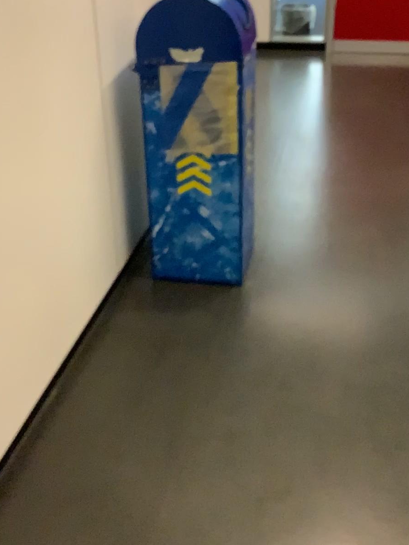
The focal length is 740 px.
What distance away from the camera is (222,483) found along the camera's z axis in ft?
6.57

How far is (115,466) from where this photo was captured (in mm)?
2060

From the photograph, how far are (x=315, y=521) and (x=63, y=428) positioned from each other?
0.77 m

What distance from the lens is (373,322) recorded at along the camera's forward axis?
265cm

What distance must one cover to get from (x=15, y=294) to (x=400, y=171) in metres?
2.49

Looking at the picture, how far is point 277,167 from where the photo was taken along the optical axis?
12.9 ft

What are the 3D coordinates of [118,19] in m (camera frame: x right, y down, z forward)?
(-0.30, -0.89, 2.57)

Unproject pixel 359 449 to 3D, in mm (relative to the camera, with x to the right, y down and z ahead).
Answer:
(435, 495, 2104)

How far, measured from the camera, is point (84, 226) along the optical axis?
2414 millimetres

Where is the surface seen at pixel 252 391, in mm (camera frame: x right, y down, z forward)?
(152, 369, 2337)

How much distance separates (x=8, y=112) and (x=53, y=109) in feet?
0.92

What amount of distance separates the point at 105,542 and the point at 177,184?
133 cm

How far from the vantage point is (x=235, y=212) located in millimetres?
2748

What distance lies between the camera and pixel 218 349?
2.54 m

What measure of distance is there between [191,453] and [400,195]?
199 centimetres

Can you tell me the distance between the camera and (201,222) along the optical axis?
279 centimetres

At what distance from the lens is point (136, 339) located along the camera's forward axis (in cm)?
260
